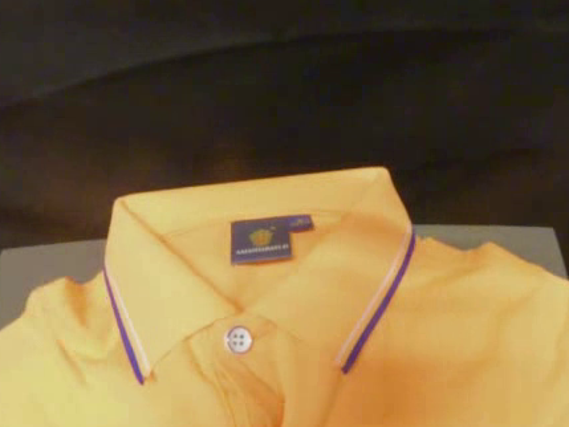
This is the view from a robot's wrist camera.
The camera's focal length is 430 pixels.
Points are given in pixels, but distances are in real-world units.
1. Determine the distance from the spot at (301,236) to the spot at (438,203). Reply in plain English.
Taking depth into account, the spot at (301,236) and the spot at (438,203) are 589mm apart.
2. Estimate depth: the spot at (536,407). Reply in plain English.
The camera sees the spot at (536,407) at a depth of 146mm.
3. From the camera's viewpoint, is the spot at (438,203) closer in than the spot at (301,236)?
no
4. Depth of the spot at (120,53) from the viewer? Reply in plain English.
Relative to the camera, the spot at (120,53) sits at a depth of 438mm.
5. Report the depth value at the spot at (426,299). Reply in plain English.
The z-distance from the camera to the spot at (426,299) is 185mm.
6. For the log: distance between the spot at (426,299) and the spot at (120,53)? Reply in plain English.
Measured point to point, the spot at (426,299) and the spot at (120,53) are 442mm apart.
7. how about the spot at (260,159), is it farther than 1000mm from the camera
no
